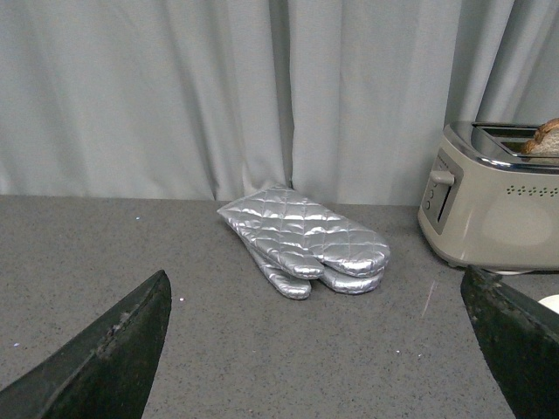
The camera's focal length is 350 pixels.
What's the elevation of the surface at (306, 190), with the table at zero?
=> About 1.3 inches.
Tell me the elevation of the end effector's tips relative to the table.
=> About 11.2 inches.
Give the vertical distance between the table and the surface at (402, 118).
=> About 6.9 inches.
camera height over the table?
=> About 14.0 inches.
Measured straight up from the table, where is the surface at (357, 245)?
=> About 1.8 inches.
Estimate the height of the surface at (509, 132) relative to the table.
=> About 7.3 inches.
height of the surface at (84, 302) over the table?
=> About 0.0 inches.
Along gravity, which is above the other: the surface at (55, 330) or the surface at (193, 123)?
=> The surface at (193, 123).
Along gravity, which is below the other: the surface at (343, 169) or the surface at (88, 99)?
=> The surface at (343, 169).
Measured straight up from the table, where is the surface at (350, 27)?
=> About 12.2 inches.
